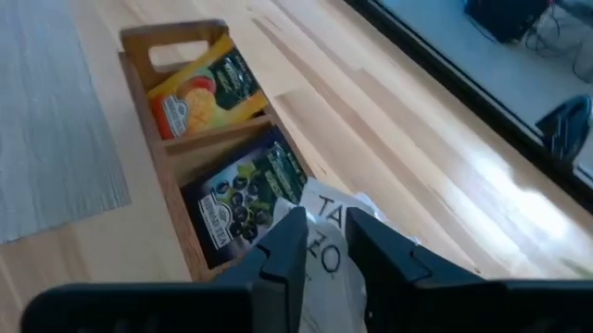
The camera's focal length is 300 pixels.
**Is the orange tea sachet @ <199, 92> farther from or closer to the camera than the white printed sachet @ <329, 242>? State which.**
farther

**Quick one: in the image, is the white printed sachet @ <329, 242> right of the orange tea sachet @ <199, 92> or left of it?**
right

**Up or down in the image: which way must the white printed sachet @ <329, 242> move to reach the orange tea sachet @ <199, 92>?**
up

